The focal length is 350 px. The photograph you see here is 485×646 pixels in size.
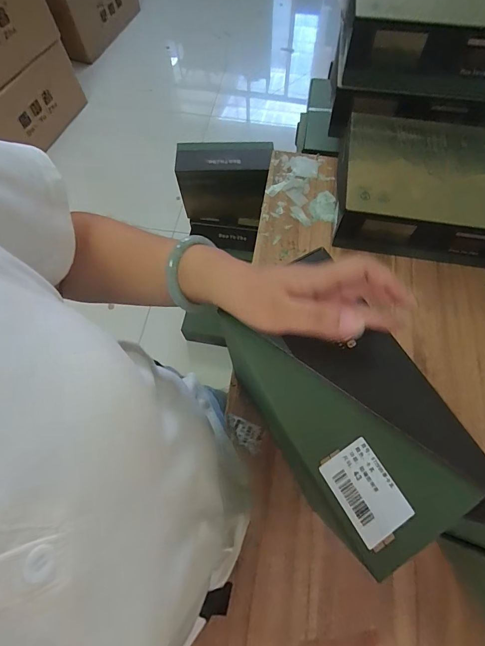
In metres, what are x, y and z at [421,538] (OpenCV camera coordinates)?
(0.134, 0.160, 0.278)

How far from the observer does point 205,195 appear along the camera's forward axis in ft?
3.981

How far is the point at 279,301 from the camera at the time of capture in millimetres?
249

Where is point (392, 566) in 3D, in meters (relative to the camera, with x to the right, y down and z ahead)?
(0.111, 0.176, 0.275)

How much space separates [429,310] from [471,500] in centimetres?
44.9

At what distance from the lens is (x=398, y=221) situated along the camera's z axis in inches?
24.41

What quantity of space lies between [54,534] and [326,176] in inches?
32.14

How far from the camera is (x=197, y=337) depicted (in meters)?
1.371

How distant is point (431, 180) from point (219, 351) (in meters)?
0.969

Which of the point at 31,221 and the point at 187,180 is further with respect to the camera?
the point at 187,180

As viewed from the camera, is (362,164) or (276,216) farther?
(276,216)

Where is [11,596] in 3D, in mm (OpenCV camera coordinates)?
(-87, 102, 149)

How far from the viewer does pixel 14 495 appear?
159 mm

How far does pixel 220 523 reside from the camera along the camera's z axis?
333 millimetres

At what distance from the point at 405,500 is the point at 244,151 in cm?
111.2

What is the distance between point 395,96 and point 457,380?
0.590 metres

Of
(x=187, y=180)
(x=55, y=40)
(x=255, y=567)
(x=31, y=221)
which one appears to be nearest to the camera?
(x=31, y=221)

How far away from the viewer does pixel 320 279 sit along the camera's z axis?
25.2 centimetres

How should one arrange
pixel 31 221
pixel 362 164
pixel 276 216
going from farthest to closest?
pixel 276 216 → pixel 362 164 → pixel 31 221

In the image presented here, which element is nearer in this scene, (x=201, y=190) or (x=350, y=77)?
(x=350, y=77)

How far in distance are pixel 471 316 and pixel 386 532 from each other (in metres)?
0.543

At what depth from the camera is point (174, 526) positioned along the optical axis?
237mm

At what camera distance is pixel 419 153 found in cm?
65.1
